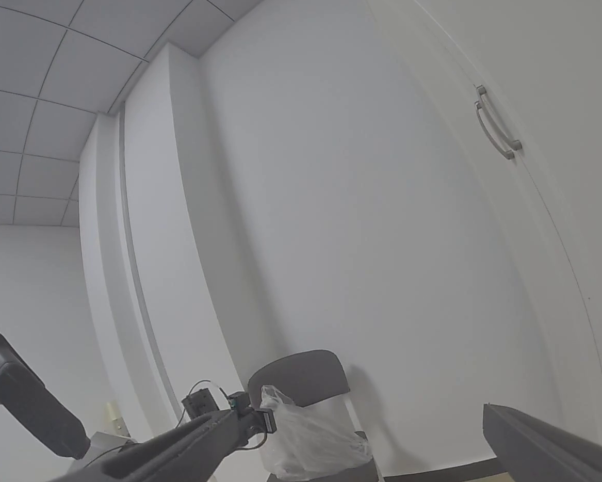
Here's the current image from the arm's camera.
**I need to know: is pixel (177, 409) over 300 centimeters from the camera?
[A] No
[B] Yes**
[A]

**I need to know: is pixel (133, 169) over 350 centimeters from the camera?
[A] Yes
[B] No**
[B]

**I need to know: is pixel (228, 230) over 200 centimeters from the camera?
[A] Yes
[B] No**
[B]

**I need to know: is pixel (471, 417) over 200 centimeters from the camera?
[A] No
[B] Yes**
[A]

